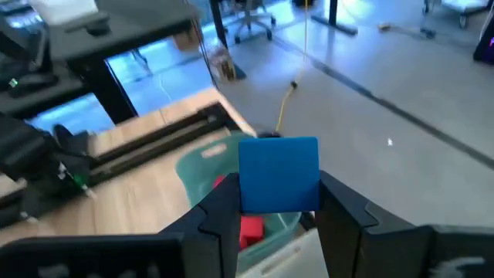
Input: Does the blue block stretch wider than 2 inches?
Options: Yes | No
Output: No
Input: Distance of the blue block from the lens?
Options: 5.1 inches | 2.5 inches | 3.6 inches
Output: 3.6 inches
